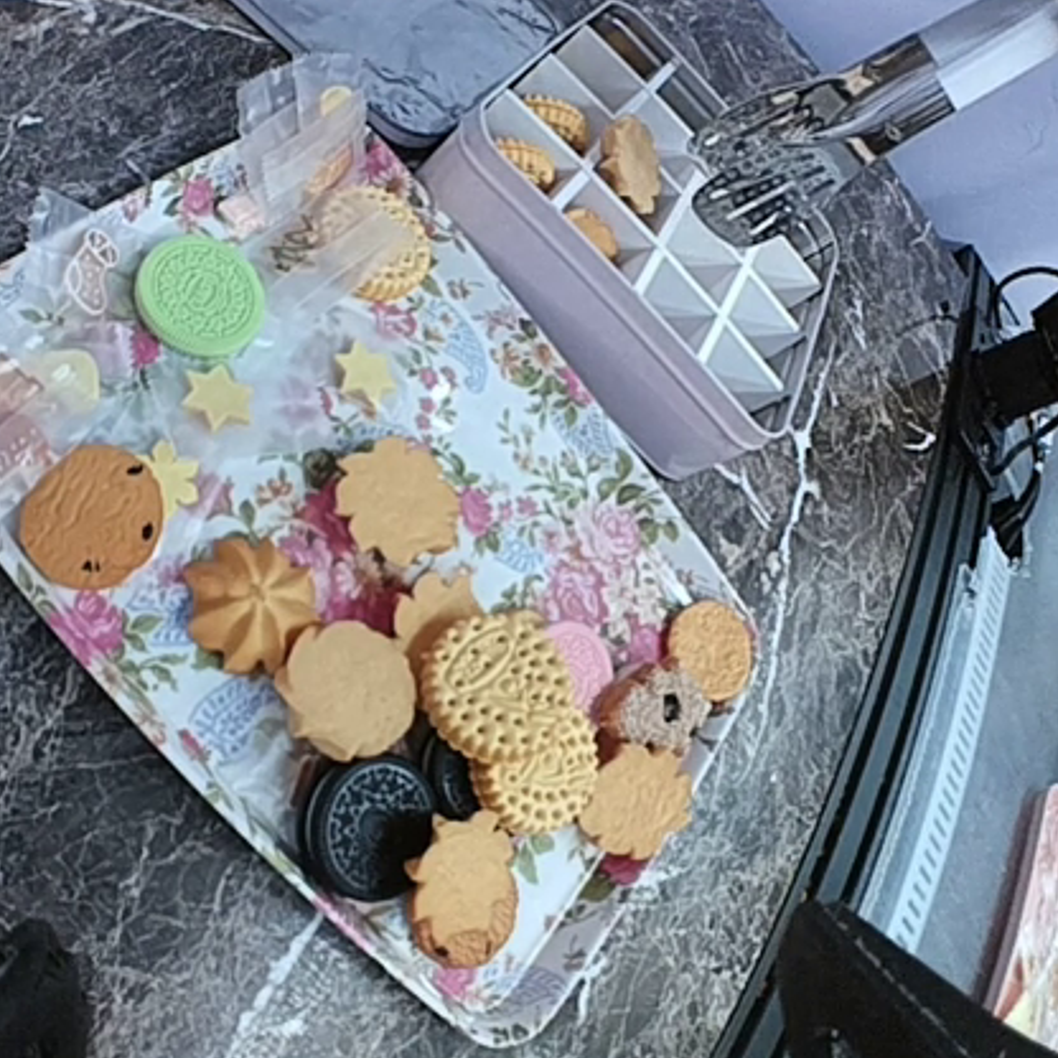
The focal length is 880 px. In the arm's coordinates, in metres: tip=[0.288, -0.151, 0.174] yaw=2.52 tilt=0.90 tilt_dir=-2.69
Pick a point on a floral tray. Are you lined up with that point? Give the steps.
Floral tray: pixel (570, 530)
Going straight down, the gripper lands at: (138, 874)
Offset right in the picture: about 0.158 m
Offset up in the picture: about 0.124 m
Picture right, in the arm's axes = (cos(yaw), sin(yaw)) = (cos(2.52), sin(2.52)) = (-0.813, 0.582)
Picture up, in the arm's axes = (-sin(yaw), cos(yaw)) = (-0.582, -0.813)
Move = offset right * picture right + offset up * picture up = 0.158 * (-0.813, 0.582) + 0.124 * (-0.582, -0.813) = (-0.201, -0.009) m
New position = tip + move = (0.288, -0.151) + (-0.201, -0.009) = (0.087, -0.160) m
Distance to move = sqrt((-0.201)^2 + (-0.009)^2) = 0.201 m
Lined up (within 0.02 m)? 0.201 >= 0.02, so no
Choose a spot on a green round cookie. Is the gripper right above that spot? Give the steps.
Green round cookie: pixel (197, 291)
Going straight down, the gripper lands at: (138, 874)
Offset right in the picture: about 0.002 m
Offset up in the picture: about 0.180 m
Picture right, in the arm's axes = (cos(yaw), sin(yaw)) = (cos(2.52), sin(2.52)) = (-0.813, 0.582)
Picture up, in the arm's axes = (-sin(yaw), cos(yaw)) = (-0.582, -0.813)
Move = offset right * picture right + offset up * picture up = 0.002 * (-0.813, 0.582) + 0.180 * (-0.582, -0.813) = (-0.106, -0.145) m
New position = tip + move = (0.288, -0.151) + (-0.106, -0.145) = (0.182, -0.296) m
Distance to move = sqrt((-0.106)^2 + (-0.145)^2) = 0.180 m
Lined up (within 0.02 m)? 0.180 >= 0.02, so no
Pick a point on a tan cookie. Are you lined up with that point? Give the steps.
Tan cookie: pixel (90, 520)
Going straight down, the gripper lands at: (138, 874)
Offset right in the picture: about -0.022 m
Offset up in the picture: about 0.098 m
Picture right, in the arm's axes = (cos(yaw), sin(yaw)) = (cos(2.52), sin(2.52)) = (-0.813, 0.582)
Picture up, in the arm's axes = (-sin(yaw), cos(yaw)) = (-0.582, -0.813)
Move = offset right * picture right + offset up * picture up = -0.022 * (-0.813, 0.582) + 0.098 * (-0.582, -0.813) = (-0.039, -0.092) m
New position = tip + move = (0.288, -0.151) + (-0.039, -0.092) = (0.249, -0.243) m
Distance to move = sqrt((-0.039)^2 + (-0.092)^2) = 0.100 m
Lined up (within 0.02 m)? 0.100 >= 0.02, so no
